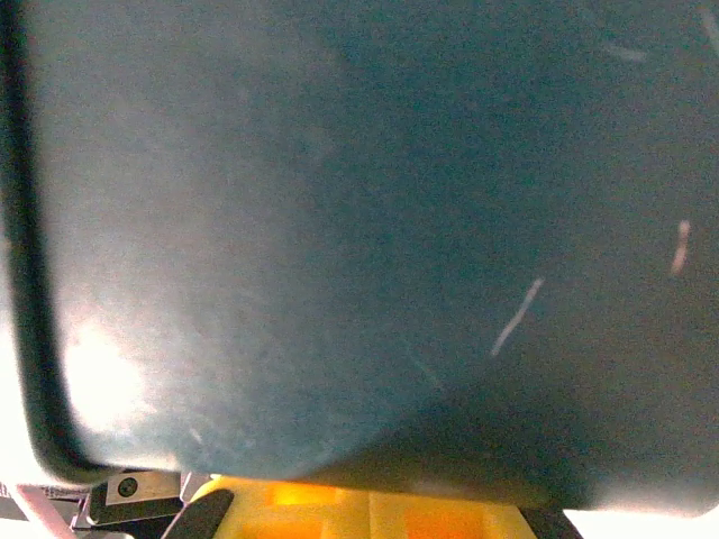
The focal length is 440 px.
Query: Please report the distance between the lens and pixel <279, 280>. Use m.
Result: Around 0.05 meters.
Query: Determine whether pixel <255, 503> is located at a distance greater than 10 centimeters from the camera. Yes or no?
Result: no
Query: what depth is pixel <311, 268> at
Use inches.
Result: Looks like 2 inches.
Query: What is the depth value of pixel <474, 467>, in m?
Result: It's 0.06 meters away.
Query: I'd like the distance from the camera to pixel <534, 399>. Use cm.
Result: About 5 centimeters from the camera.
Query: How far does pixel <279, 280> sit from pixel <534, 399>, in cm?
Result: roughly 3 centimeters
